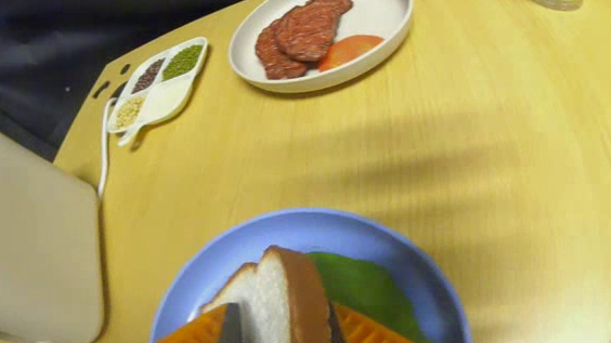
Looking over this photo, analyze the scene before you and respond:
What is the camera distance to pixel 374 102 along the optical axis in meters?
0.28

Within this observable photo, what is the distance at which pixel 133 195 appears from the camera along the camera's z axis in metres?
0.34

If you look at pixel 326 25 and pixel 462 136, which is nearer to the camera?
pixel 462 136

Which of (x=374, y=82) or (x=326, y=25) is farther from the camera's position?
(x=326, y=25)

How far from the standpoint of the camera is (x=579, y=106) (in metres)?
0.20

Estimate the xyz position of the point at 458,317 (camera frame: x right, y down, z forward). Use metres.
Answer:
(0.075, 0.080, 0.146)

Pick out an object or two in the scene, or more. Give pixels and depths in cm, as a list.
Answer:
- toaster (16, 261): 20.1 cm
- table (553, 136): 20.0 cm
- white plate (385, 0): 32.9 cm
- leafy greens (374, 293): 18.0 cm
- small seasoning dish (158, 88): 40.6 cm
- blue plate (433, 288): 16.4 cm

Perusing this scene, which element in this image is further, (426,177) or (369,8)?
(369,8)

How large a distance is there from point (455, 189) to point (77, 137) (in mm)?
531

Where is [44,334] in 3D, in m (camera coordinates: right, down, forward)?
(-0.214, 0.159, 0.206)

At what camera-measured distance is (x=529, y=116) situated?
0.21 meters

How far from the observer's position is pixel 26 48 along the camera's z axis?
558mm

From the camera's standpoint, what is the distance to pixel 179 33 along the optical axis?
516 millimetres

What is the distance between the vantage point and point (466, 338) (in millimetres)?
138

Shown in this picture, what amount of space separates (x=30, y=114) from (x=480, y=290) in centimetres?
96.9

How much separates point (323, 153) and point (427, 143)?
0.260 feet

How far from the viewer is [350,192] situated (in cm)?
24.4

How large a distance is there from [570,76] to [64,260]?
1.508 ft
